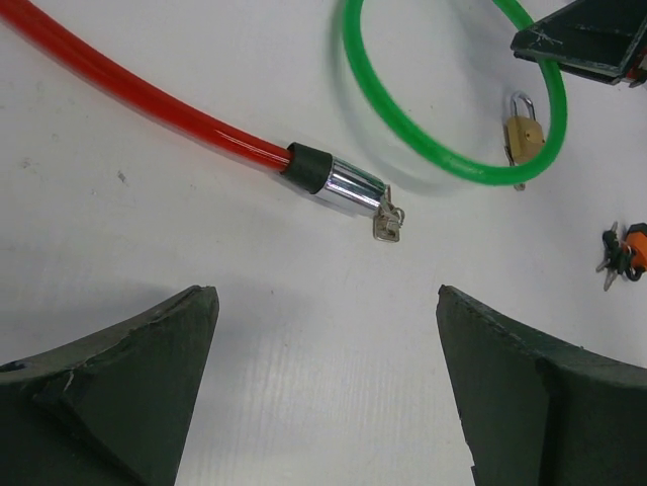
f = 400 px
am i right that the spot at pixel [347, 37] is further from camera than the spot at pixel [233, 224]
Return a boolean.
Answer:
True
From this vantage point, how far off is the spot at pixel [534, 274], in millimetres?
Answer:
~350 mm
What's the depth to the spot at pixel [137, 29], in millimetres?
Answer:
~193 mm
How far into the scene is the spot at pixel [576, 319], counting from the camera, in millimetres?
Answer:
~376 mm
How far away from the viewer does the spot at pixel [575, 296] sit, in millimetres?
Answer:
~383 mm
